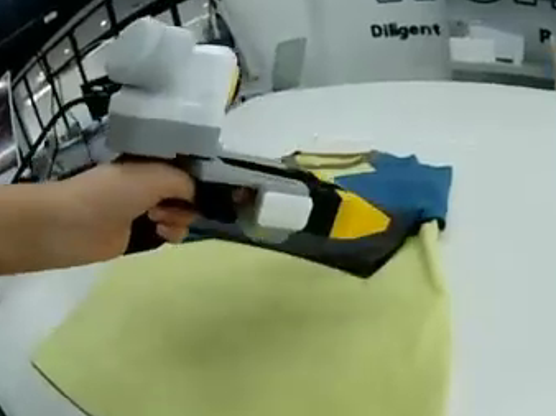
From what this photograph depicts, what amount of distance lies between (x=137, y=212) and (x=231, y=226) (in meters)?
0.056

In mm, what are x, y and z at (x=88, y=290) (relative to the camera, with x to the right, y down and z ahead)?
(-222, 84, 352)

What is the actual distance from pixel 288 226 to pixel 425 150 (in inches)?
13.80

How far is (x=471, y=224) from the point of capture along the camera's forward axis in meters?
0.287

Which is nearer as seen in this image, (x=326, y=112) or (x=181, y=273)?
(x=181, y=273)

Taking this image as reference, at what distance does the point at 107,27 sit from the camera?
375.4cm

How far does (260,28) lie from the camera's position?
242.7 cm

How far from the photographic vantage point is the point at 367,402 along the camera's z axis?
16.4 cm

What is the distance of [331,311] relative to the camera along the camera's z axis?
0.234m

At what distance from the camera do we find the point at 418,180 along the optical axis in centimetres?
35.6

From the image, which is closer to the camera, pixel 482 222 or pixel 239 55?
pixel 482 222

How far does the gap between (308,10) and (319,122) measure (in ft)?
6.743

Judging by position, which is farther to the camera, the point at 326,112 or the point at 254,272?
the point at 326,112

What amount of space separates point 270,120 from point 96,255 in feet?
2.271

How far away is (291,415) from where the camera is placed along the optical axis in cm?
16.8

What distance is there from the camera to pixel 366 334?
0.682 feet

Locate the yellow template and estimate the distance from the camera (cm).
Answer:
(265, 362), 20.8 cm

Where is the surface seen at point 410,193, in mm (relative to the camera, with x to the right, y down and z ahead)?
(132, -18, 333)
